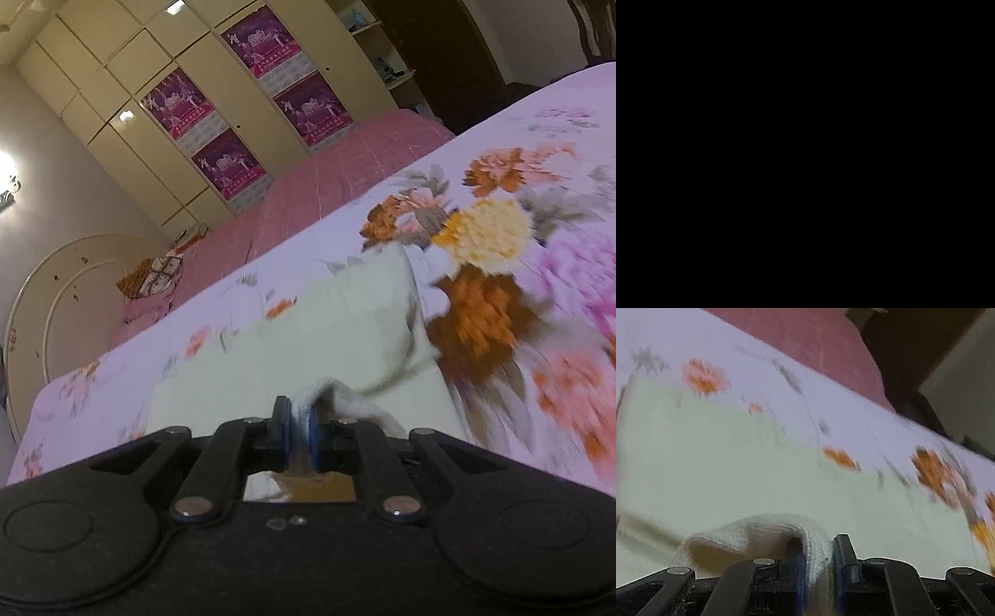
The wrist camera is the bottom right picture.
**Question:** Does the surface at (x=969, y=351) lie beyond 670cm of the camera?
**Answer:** no

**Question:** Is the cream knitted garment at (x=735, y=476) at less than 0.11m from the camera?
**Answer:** no

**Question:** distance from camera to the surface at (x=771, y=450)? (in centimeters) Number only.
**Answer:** 32.3

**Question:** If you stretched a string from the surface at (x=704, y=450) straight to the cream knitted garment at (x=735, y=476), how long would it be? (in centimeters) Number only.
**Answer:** 2.9

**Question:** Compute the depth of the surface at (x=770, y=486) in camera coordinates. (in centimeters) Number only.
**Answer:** 29.0

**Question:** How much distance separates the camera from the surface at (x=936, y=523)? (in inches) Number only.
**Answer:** 15.5

